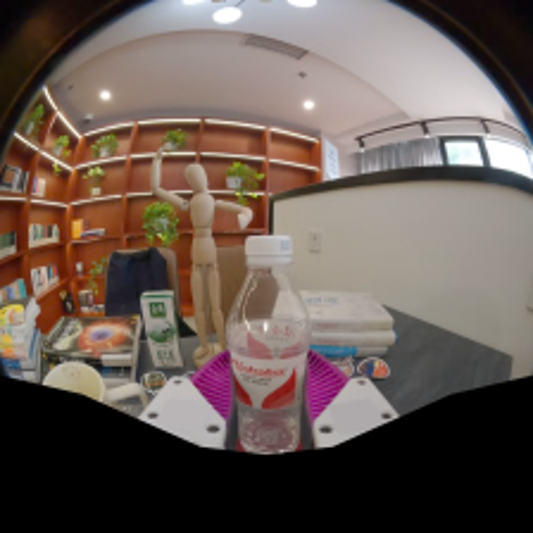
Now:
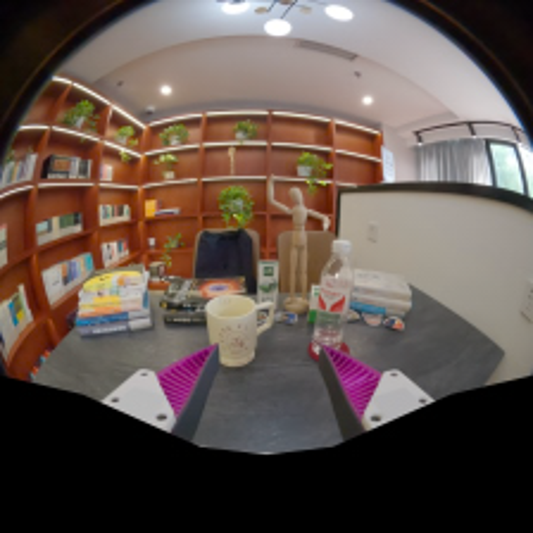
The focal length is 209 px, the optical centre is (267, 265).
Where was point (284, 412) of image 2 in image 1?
out of view
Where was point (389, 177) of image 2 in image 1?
[333, 174]
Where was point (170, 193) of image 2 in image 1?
[96, 212]
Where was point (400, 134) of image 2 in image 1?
[341, 141]
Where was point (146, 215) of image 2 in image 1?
[72, 236]
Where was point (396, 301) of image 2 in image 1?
[371, 333]
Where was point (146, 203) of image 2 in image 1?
[73, 223]
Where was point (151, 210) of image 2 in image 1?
[77, 231]
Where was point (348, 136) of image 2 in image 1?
[284, 145]
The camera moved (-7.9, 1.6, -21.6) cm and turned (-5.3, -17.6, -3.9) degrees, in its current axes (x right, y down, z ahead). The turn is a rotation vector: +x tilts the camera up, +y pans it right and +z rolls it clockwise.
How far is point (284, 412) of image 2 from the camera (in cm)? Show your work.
Same point in image 1: out of view, so can't triangulate
Depth ~ 25.0 cm
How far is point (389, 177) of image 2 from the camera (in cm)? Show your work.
Same point in image 1: (333, 174)
Lens distortion: too large to triangulate
Depth ~ 89.8 cm
